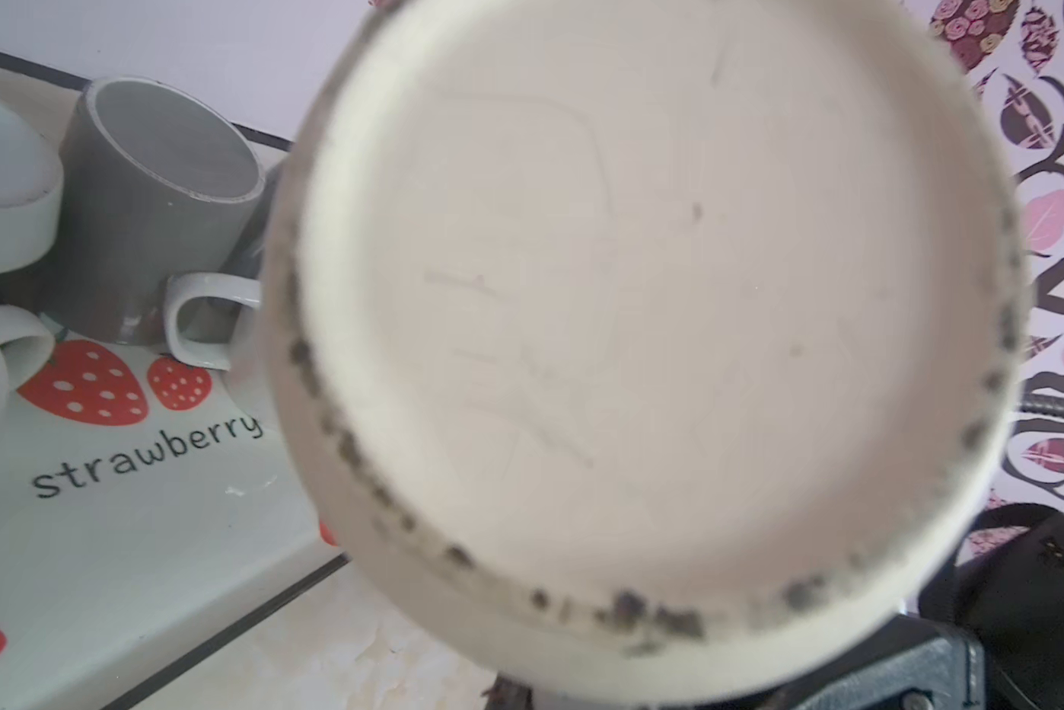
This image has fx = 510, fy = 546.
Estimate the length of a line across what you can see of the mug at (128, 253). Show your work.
Real size ≈ 13.4 cm
Edges: (96, 340), (188, 97)
Apparent size = √((188 - 96)² + (340 - 97)²) = 260 px
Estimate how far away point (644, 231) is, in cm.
4.9
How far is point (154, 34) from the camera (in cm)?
40.4
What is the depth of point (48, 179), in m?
0.208
